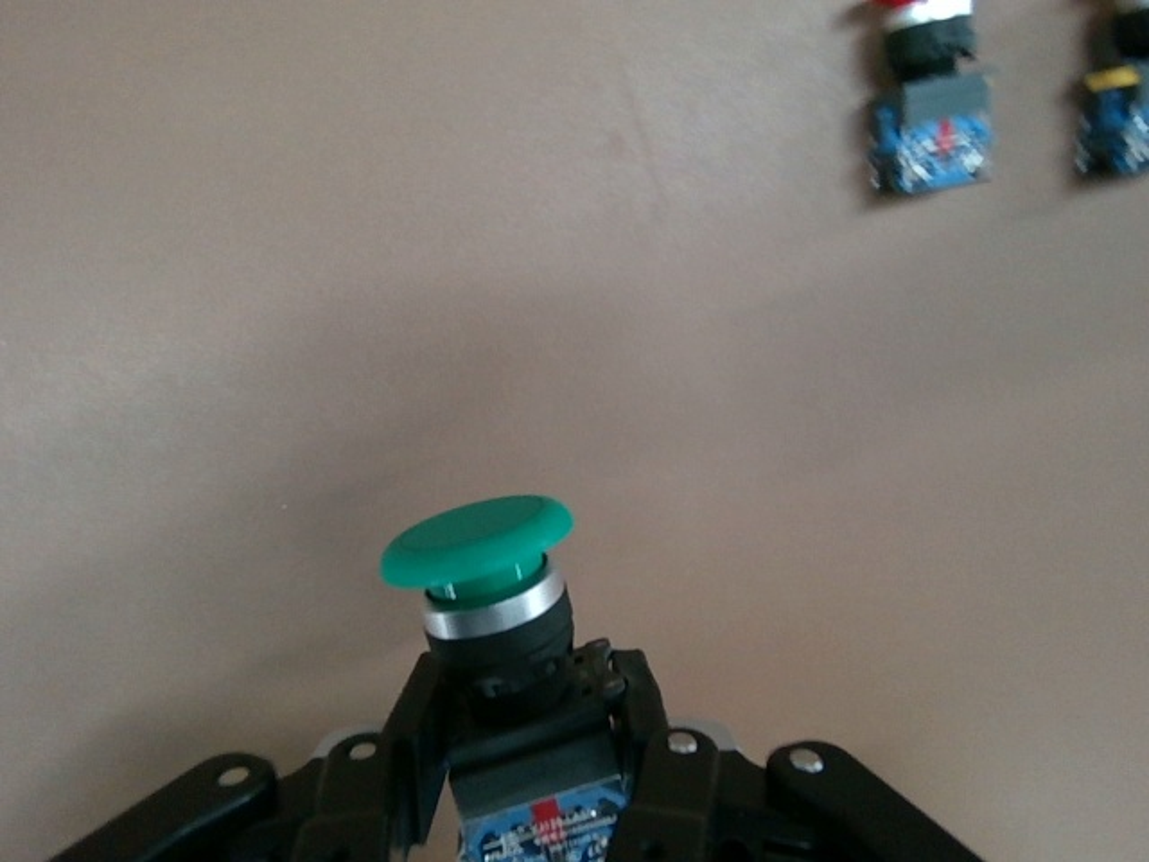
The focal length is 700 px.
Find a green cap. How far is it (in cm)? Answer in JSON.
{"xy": [480, 552], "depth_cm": 12.9}
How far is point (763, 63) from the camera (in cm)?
27.4
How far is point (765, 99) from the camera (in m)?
0.278
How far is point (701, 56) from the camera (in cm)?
27.2
